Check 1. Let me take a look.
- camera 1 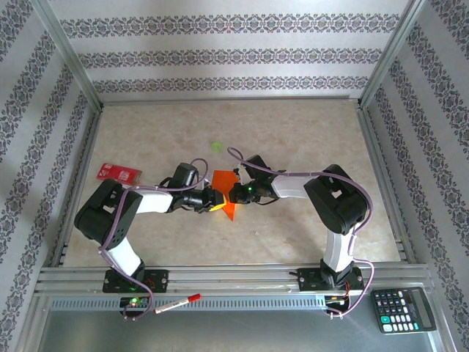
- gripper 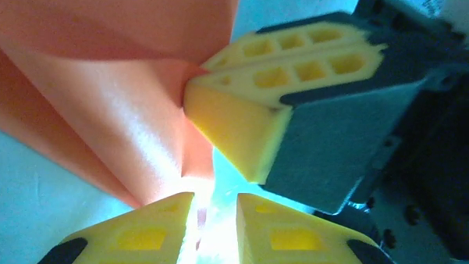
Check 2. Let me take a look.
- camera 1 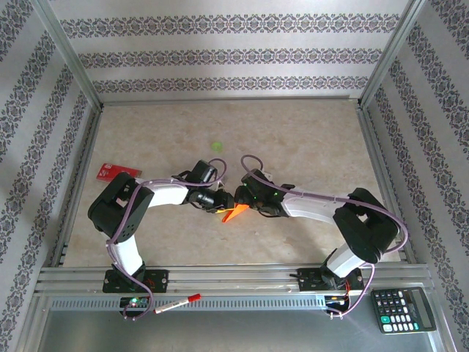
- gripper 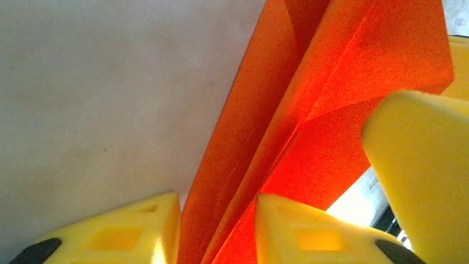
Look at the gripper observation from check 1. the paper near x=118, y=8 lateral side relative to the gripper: left
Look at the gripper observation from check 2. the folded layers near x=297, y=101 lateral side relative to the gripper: right
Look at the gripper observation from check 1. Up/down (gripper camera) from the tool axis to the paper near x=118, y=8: up
